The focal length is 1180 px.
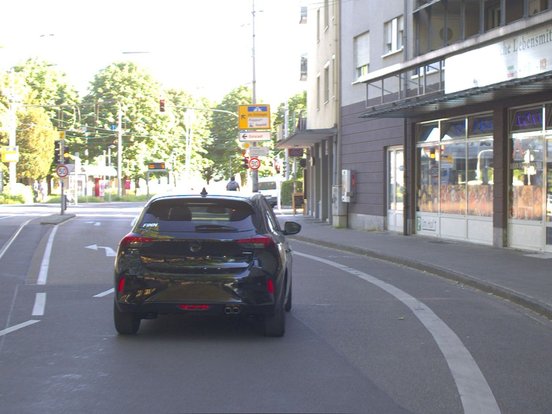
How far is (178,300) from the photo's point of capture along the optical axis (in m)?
10.8

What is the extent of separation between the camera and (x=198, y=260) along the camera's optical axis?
10.9 meters

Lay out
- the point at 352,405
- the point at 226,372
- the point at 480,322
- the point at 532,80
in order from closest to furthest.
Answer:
the point at 352,405, the point at 226,372, the point at 480,322, the point at 532,80

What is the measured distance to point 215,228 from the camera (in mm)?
11103

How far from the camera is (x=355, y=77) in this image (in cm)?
3887

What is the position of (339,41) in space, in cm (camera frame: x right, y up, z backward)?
(234, 600, -4324)

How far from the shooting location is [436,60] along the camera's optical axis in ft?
84.7

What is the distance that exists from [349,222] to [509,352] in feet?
89.5

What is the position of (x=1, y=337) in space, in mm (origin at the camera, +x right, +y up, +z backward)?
(-2724, -1290, -11701)

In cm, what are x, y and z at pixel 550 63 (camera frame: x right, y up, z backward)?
(467, 242, -2021)

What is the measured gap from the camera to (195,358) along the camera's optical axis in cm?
1044

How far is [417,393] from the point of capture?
354 inches

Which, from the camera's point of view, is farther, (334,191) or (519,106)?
(334,191)

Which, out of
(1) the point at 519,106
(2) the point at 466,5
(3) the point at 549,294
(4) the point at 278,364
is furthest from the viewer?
(2) the point at 466,5

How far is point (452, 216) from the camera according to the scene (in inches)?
1166

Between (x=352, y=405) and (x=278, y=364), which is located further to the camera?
(x=278, y=364)

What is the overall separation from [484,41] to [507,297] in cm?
1138

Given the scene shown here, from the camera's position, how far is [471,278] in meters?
19.4

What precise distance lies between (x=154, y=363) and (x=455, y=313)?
5.62 meters

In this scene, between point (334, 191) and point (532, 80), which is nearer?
point (532, 80)

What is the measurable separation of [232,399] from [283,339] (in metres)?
2.64

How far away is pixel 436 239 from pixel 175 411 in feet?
73.3

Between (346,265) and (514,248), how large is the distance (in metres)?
4.02
